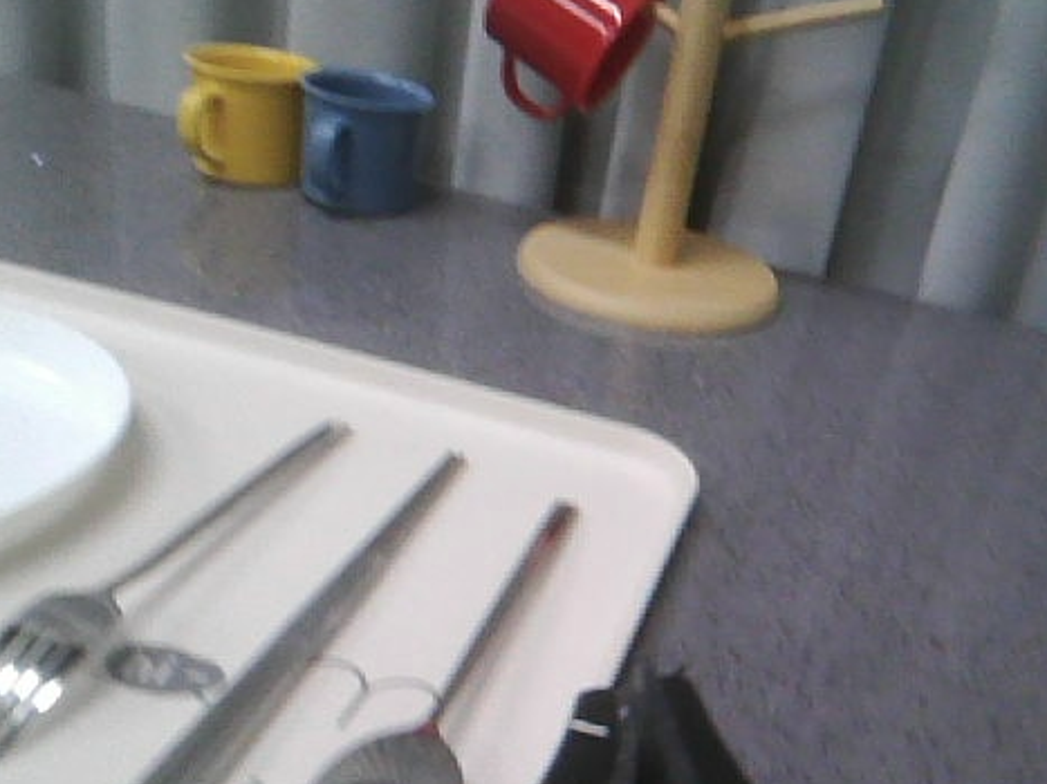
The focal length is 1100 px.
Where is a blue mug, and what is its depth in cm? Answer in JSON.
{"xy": [366, 113], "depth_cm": 60.2}
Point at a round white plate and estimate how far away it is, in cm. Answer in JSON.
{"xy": [16, 397], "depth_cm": 38.1}
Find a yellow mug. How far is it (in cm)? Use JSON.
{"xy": [241, 106], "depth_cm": 62.4}
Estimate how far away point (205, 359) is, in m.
0.44
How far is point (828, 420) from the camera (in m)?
0.49
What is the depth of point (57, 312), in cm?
44.7
